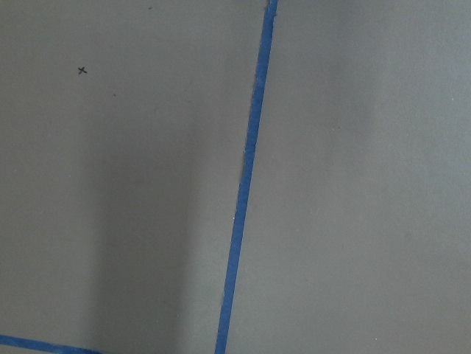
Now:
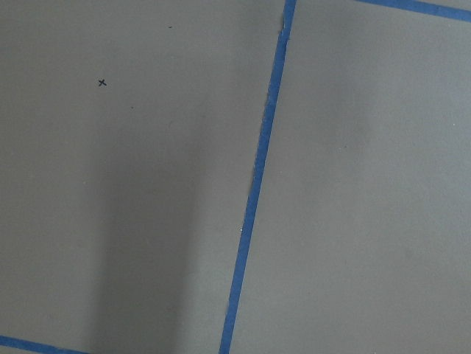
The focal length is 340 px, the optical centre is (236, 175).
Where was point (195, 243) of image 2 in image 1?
[187, 233]
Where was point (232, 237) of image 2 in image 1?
[224, 225]
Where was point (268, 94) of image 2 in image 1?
[256, 75]
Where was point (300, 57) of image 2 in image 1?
[288, 35]
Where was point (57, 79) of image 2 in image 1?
[35, 69]
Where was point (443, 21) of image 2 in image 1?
out of view
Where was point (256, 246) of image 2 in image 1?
[250, 234]
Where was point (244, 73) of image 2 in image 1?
[230, 54]
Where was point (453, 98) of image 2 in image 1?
[452, 71]
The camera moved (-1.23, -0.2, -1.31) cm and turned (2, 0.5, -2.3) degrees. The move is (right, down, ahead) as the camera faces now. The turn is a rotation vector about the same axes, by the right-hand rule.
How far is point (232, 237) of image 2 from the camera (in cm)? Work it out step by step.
Same point in image 1: (224, 225)
Lens distortion: small
Corrected for the turn = (224, 225) rotated by (-2, -0.5, 2.3) degrees = (219, 237)
Disparity in x = 219 - 232 = -13 px
Pixels from centre = 219 - 236 = -17 px
Depth = (focal length × move right - pixels from centre × move ahead) / disparity = (340 × (-1.23) - (-17) × (-1.31)) / (-13) = (-418.2 - 22.27) / (-13) = -440.47 / (-13) = 33.9 cm
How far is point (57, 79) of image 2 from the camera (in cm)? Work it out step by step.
Same point in image 1: (35, 69)
Lens distortion: small
Corrected for the turn = (35, 69) rotated by (-2, -0.5, 2.3) degrees = (37, 73)
Disparity in x = 37 - 57 = -20 px
Pixels from centre = 37 - 236 = -199 px
Depth = (focal length × move right - pixels from centre × move ahead) / disparity = (340 × (-1.23) - (-199) × (-1.31)) / (-20) = (-418.2 - 260.69) / (-20) = -678.89 / (-20) = 33.9 cm
